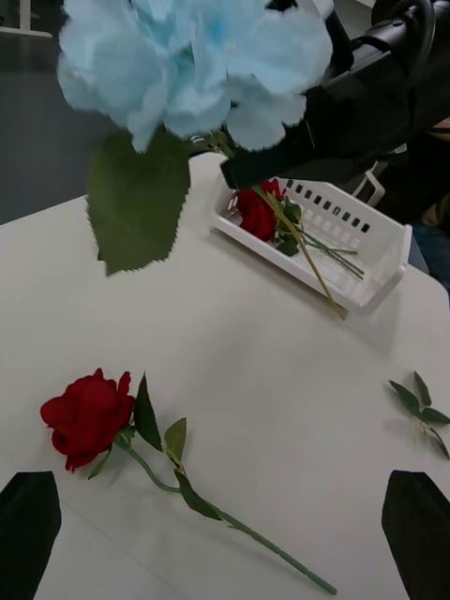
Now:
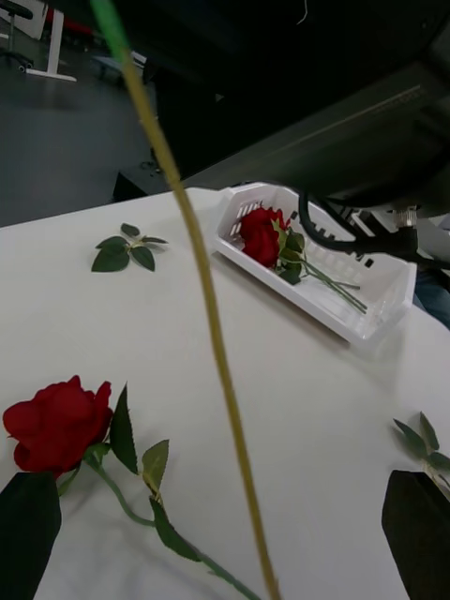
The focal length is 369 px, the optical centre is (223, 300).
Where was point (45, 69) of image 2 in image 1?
[18, 26]
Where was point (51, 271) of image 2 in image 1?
[59, 264]
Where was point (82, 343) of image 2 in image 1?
[97, 333]
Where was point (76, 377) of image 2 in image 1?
[99, 370]
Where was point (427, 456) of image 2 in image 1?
[419, 412]
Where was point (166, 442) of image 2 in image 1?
[183, 419]
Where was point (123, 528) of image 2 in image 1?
[153, 496]
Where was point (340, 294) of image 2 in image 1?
[338, 261]
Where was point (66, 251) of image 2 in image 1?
[71, 242]
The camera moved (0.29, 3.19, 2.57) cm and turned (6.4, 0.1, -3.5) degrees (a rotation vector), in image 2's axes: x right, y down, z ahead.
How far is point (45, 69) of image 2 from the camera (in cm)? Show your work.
Same point in image 1: (18, 26)
Lens distortion: too large to triangulate
Estimated depth: about 383.7 cm
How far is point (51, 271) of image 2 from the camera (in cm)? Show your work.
Same point in image 1: (59, 264)
Lens distortion: small
Without the rotation = (59, 264) rotated by (-6.4, -0.1, 3.5) degrees = (60, 295)
Parallax in y = 295 - 271 = 24 px
Pixels from centre = 295 - 300 = -5 px
Depth = (focal length * move down - pixels from centre * move ahead) / parallax = (369 * 3.19 - (-5) * 2.57) / 24 = (1177.11 - (-12.85)) / 24 = 1189.96 / 24 = 49.6 cm
